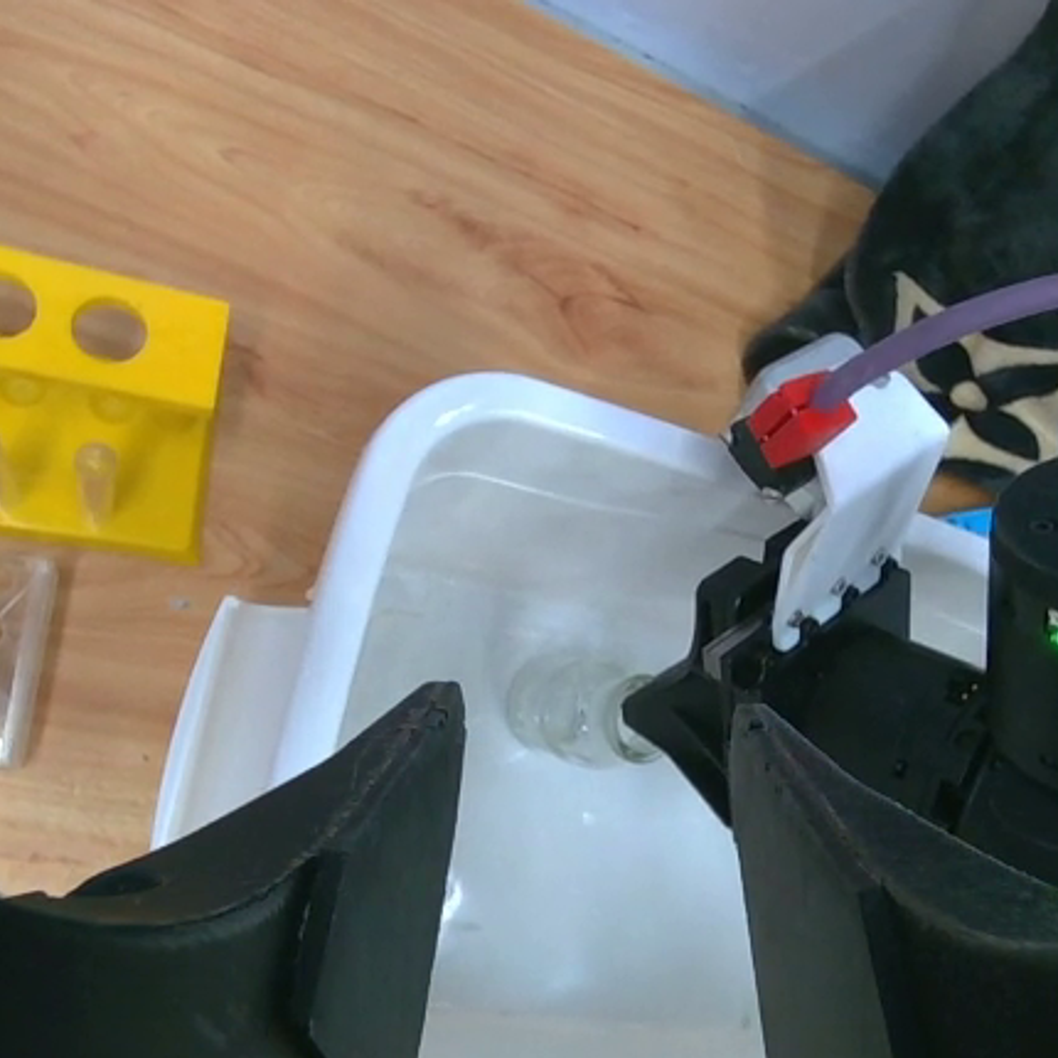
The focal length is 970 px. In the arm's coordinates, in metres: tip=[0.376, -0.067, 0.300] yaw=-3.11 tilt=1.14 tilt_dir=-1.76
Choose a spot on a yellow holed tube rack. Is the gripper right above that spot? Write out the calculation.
Yellow holed tube rack: at (87, 449)
Going straight down, the gripper lands at: (309, 769)
Gap right in the image ≈ -0.091 m
Gap up in the image ≈ 0.094 m
Image right, in the arm's axes = (cos(yaw), sin(yaw)) = (cos(-3.11), sin(-3.11)) = (-1.000, -0.032)
Image up, in the arm's axes = (-sin(yaw), cos(yaw)) = (0.032, -1.000)
Move = gap right × image right + gap up × image up = -0.091 × (-1.000, -0.032) + 0.094 × (0.032, -1.000) = (0.094, -0.091) m
New position = tip + move = (0.376, -0.067) + (0.094, -0.091) = (0.470, -0.158) m
Length of the move = √(0.094² + (-0.091)²) = 0.131 m
Lined up (within 0.02 m)? 0.131 ≥ 0.02, so no
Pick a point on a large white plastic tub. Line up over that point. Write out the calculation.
Large white plastic tub: at (525, 517)
Going straight down, the gripper lands at: (309, 769)
Gap right in the image ≈ 0.056 m
Gap up in the image ≈ 0.091 m
Image right, in the arm's axes = (cos(yaw), sin(yaw)) = (cos(-3.11), sin(-3.11)) = (-1.000, -0.032)
Image up, in the arm's axes = (-sin(yaw), cos(yaw)) = (0.032, -1.000)
Move = gap right × image right + gap up × image up = 0.056 × (-1.000, -0.032) + 0.091 × (0.032, -1.000) = (-0.053, -0.093) m
New position = tip + move = (0.376, -0.067) + (-0.053, -0.093) = (0.323, -0.160) m
Length of the move = √((-0.053)² + (-0.093)²) = 0.107 m
Already lined up (within 0.02 m)? 0.107 ≥ 0.02, so no
